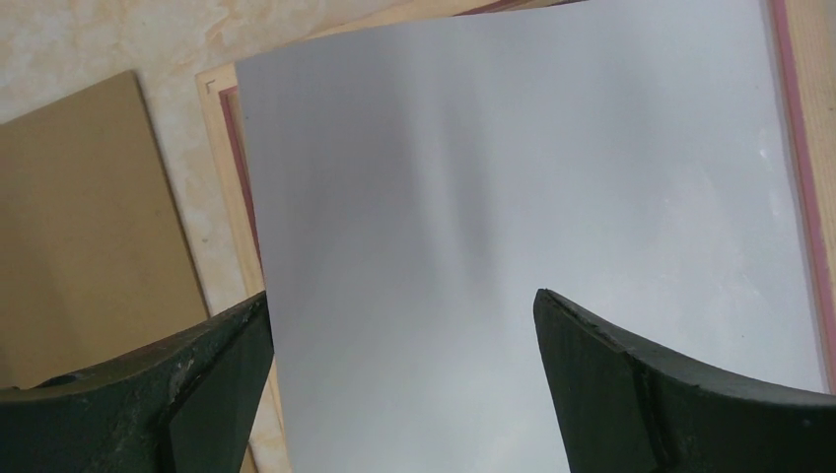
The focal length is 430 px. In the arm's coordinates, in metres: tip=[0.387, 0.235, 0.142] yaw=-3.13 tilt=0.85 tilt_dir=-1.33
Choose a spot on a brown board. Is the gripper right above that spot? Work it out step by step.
Brown board: pixel (100, 293)
Spot straight below the gripper: (456, 263)
Error right in the picture ≈ -0.276 m
Error up in the picture ≈ -0.033 m
Picture right, in the arm's axes = (cos(yaw), sin(yaw)) = (cos(-3.13), sin(-3.13)) = (-1.000, -0.012)
Picture up, in the arm's axes = (-sin(yaw), cos(yaw)) = (0.012, -1.000)
Move = error right × picture right + error up × picture up = -0.276 × (-1.000, -0.012) + (-0.033) × (0.012, -1.000) = (0.276, 0.036) m
New position = tip + move = (0.387, 0.235) + (0.276, 0.036) = (0.663, 0.271) m
Length of the move = √(0.276² + 0.036²) = 0.278 m
Lined up (within 0.02 m)? 0.278 ≥ 0.02, so no
